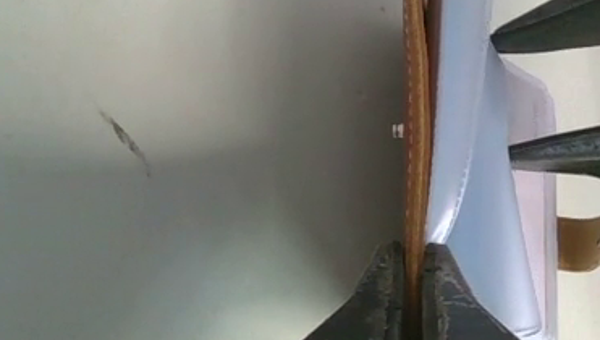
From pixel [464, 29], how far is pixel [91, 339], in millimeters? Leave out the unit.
98

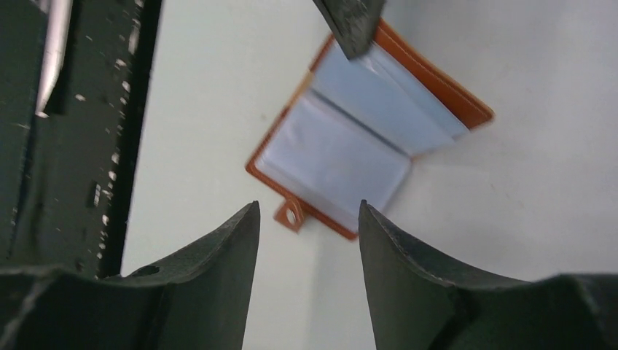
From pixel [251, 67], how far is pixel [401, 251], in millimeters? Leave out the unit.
198

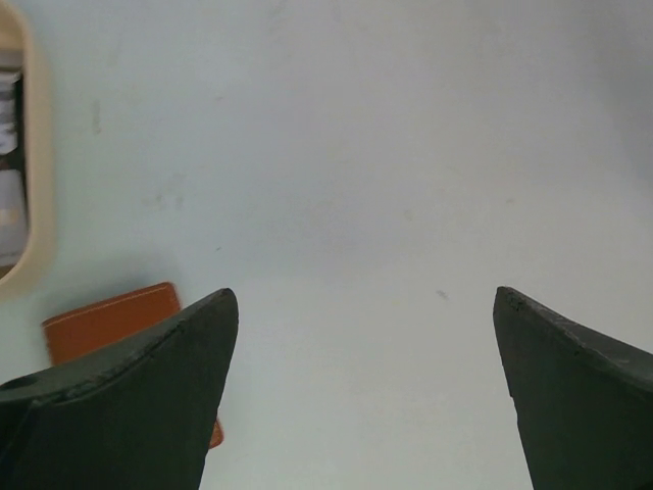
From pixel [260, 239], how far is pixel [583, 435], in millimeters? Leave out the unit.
263

